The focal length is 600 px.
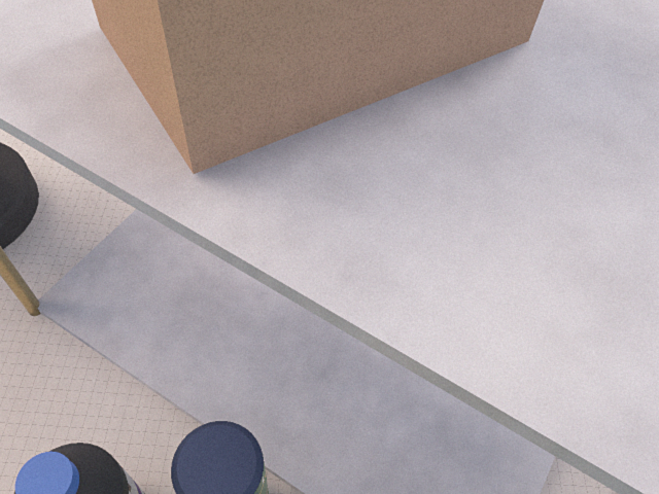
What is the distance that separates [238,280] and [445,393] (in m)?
0.211

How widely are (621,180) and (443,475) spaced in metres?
0.297

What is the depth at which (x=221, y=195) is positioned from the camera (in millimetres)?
241

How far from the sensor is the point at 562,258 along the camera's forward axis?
9.09 inches

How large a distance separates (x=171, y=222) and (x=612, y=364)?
0.556 feet

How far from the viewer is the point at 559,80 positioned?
0.291 metres

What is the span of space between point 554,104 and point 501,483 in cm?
31.2

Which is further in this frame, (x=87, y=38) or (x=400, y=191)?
(x=87, y=38)

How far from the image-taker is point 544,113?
27.7cm

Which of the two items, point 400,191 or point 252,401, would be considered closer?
point 400,191

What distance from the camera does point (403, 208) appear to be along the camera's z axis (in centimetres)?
24.1

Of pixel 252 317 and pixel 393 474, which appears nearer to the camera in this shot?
pixel 393 474

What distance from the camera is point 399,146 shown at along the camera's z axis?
261 millimetres

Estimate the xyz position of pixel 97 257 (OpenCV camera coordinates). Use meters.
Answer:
(-0.219, 0.010, 0.566)

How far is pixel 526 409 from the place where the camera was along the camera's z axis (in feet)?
0.642

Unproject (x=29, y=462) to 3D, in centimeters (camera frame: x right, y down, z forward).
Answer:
(-16.7, 12.0, 33.4)

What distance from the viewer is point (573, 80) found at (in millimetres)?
292

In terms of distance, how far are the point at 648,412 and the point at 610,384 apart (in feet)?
0.045

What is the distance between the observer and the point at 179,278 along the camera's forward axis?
0.557m

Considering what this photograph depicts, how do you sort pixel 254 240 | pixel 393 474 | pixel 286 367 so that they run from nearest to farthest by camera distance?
1. pixel 254 240
2. pixel 393 474
3. pixel 286 367

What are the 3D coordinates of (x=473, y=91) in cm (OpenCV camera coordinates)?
(6.8, -7.4, 28.4)

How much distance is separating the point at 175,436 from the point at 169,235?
196 millimetres

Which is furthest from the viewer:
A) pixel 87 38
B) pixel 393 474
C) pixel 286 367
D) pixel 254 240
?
pixel 286 367
